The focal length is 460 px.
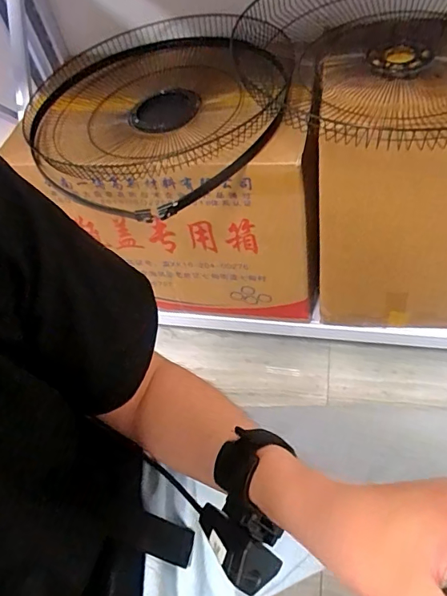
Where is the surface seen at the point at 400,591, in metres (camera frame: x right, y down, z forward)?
(0.080, 0.134, 0.211)

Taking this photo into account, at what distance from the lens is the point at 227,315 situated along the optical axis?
44.42 inches

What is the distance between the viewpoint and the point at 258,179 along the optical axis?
0.762 metres

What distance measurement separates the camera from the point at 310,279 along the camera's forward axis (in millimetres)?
994

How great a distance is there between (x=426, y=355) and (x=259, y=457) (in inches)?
37.51

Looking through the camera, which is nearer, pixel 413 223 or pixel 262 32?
pixel 413 223

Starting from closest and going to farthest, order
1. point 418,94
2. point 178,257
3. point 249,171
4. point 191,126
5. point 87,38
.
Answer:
point 418,94
point 249,171
point 191,126
point 178,257
point 87,38

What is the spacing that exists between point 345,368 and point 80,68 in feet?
3.116

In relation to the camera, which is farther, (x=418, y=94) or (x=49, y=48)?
(x=49, y=48)

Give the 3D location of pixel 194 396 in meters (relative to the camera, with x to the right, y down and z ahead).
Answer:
(-0.025, 0.083, 0.392)

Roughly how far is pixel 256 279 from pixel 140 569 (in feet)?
2.160

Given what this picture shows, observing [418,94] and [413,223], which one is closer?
[418,94]

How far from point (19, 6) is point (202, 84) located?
1.549 feet

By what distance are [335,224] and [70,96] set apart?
2.031ft

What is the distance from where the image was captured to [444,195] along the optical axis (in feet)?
2.331

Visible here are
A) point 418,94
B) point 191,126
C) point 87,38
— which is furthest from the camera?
point 87,38

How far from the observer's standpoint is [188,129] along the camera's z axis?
0.856 meters

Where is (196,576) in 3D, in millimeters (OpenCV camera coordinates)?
(-25, 260, 433)

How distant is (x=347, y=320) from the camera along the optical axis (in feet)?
3.424

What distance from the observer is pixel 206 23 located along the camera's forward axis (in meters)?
0.995

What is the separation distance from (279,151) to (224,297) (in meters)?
0.418

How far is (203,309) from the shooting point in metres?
1.124

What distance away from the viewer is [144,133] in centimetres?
86.6
